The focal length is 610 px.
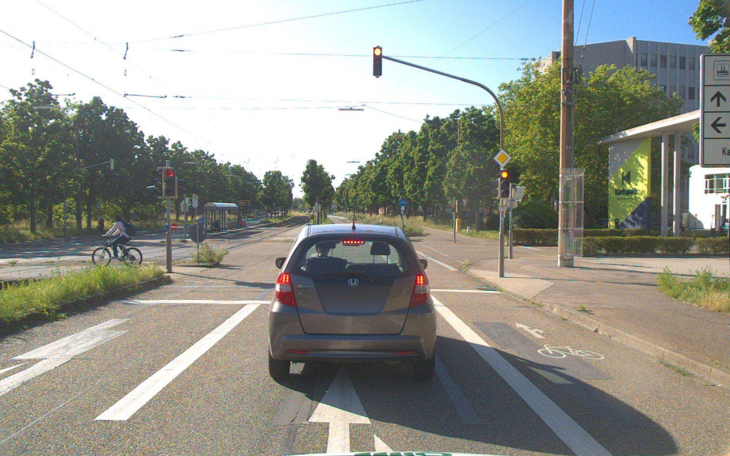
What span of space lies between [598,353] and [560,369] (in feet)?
4.14

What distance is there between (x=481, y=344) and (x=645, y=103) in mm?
48658

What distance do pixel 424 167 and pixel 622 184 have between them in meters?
28.3

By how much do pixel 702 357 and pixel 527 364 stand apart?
2.02m

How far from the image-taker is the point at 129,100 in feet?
69.7

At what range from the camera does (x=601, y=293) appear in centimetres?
1404

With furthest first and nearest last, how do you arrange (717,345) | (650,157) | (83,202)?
1. (83,202)
2. (650,157)
3. (717,345)

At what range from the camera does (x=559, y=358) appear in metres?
7.31

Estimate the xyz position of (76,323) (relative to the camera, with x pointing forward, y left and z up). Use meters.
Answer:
(9.43, 4.53, -1.45)

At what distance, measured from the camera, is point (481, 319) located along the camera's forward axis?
10427 mm

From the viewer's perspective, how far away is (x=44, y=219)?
67537mm

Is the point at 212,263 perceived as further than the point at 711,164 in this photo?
Yes

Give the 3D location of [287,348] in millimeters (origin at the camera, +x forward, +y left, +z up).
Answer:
(5656, 769, -1089)

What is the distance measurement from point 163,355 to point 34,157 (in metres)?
53.9

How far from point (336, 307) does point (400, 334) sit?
0.65 metres

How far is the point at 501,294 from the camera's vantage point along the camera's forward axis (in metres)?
14.5

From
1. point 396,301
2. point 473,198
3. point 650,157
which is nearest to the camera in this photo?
point 396,301

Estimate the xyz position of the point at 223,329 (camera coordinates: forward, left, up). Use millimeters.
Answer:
(8989, 2153, -1464)

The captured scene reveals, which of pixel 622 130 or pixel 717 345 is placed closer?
pixel 717 345

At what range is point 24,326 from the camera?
29.2 ft

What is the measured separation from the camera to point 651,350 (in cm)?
797

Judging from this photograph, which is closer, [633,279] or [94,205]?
[633,279]

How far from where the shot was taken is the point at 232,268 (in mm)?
21208
